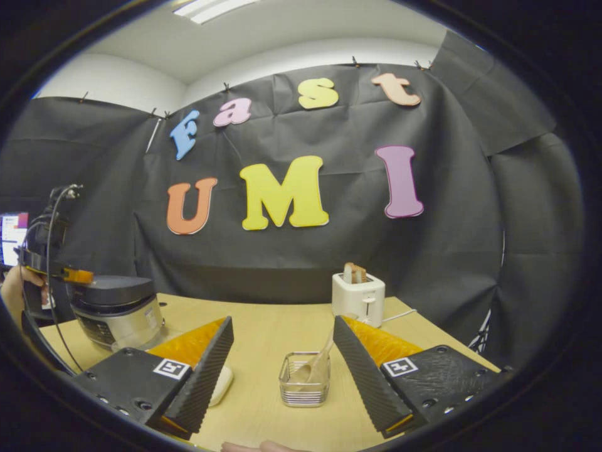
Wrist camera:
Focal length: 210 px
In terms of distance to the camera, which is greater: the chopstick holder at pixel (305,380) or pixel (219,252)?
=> pixel (219,252)
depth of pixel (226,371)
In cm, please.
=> 28.9
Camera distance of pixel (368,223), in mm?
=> 698
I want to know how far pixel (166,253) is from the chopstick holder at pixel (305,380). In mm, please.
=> 1009
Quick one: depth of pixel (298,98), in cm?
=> 83.1
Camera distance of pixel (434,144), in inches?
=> 24.8
